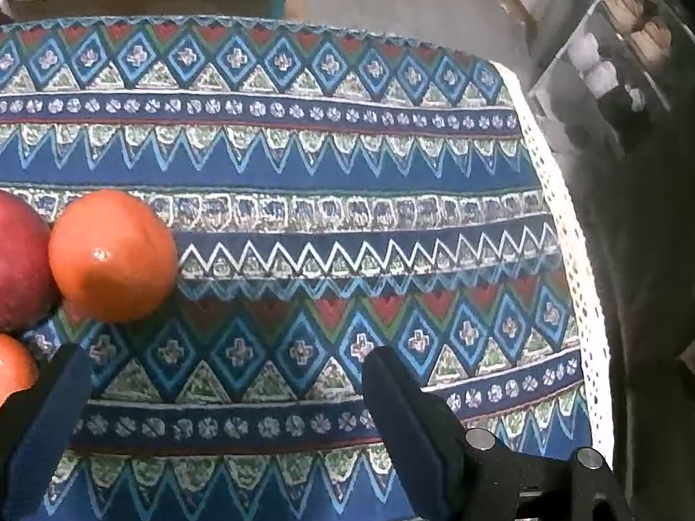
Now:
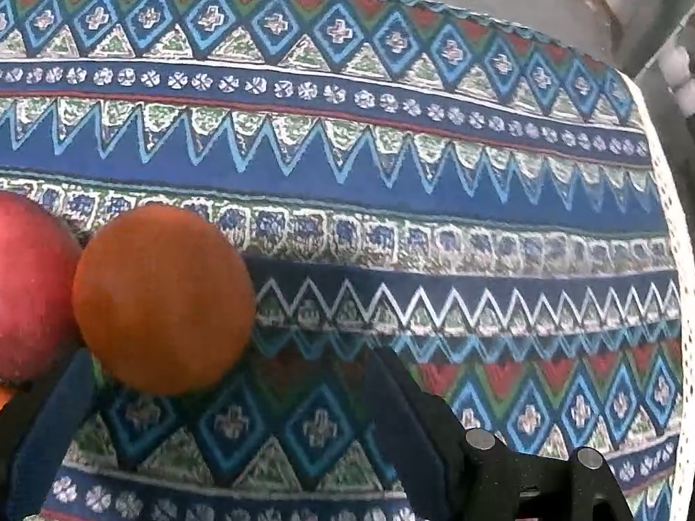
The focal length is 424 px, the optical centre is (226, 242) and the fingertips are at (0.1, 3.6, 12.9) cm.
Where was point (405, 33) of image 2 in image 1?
[290, 54]
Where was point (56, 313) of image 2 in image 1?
[39, 273]
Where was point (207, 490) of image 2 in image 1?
[156, 406]
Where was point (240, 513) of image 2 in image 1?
[185, 422]
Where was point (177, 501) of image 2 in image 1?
[135, 417]
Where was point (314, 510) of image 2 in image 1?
[243, 417]
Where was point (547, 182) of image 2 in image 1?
[417, 157]
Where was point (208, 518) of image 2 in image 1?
[159, 428]
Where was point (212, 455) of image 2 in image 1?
[157, 378]
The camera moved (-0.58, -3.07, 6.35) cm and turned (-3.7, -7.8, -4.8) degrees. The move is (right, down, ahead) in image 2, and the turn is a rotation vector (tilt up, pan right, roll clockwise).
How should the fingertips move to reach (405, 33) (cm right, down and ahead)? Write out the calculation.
In image 1: (290, 54)
Lens distortion: too large to triangulate
Depth: about 21.2 cm
Right of the camera: about 10.6 cm
Down from the camera: about -12.3 cm
From the fingertips = (right, down, depth) - fingertips = (10.6, -12.3, 21.2) - (0.1, 3.6, 12.9) = (10.5, -15.9, 8.3) cm
Between the fingers? no
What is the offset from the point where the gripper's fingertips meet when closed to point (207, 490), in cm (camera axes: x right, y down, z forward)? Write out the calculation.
In image 1: (156, 406)
Lens distortion: too large to triangulate
Depth: about 14.9 cm
Right of the camera: about -0.8 cm
Down from the camera: about 9.9 cm
From the fingertips = (right, down, depth) - fingertips = (-0.8, 9.9, 14.9) - (0.1, 3.6, 12.9) = (-0.9, 6.3, 2.0) cm
Between the fingers? no
